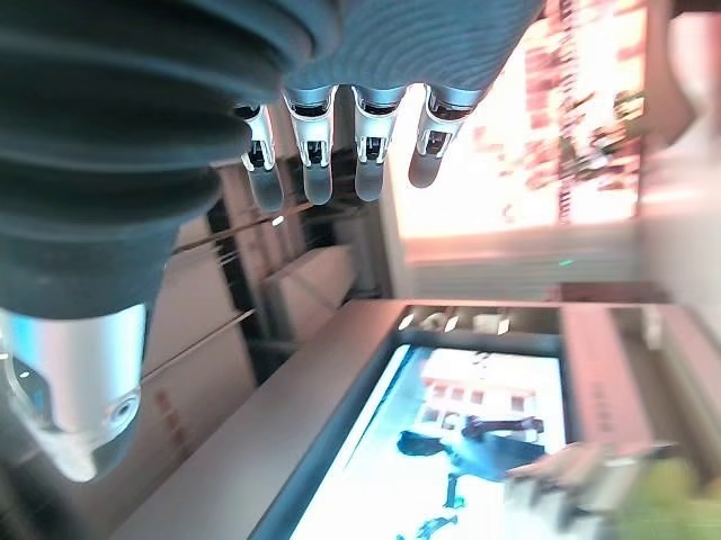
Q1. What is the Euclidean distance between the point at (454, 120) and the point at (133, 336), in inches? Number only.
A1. 5.0

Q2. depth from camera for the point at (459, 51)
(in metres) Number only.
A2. 0.078

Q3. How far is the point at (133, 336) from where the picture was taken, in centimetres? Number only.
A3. 7.6

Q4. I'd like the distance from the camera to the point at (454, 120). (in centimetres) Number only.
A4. 13.5

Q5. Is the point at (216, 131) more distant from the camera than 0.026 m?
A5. yes

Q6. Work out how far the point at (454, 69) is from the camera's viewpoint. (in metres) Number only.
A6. 0.083

